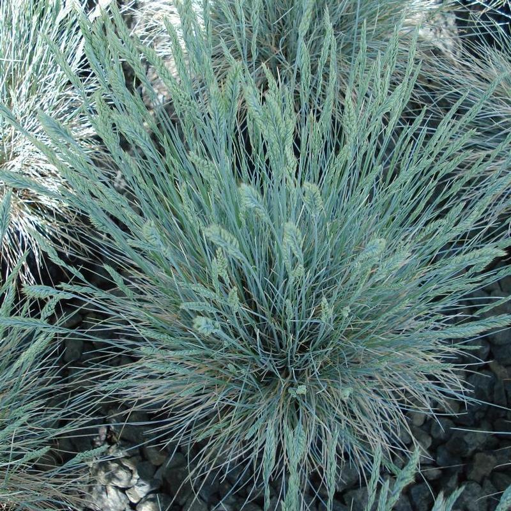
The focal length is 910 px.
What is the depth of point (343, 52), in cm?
96.0
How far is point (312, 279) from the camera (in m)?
0.702
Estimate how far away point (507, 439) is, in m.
0.782
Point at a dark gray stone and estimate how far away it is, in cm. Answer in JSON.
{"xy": [175, 478], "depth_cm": 77.1}
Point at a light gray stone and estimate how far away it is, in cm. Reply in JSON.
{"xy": [114, 474], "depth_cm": 77.5}
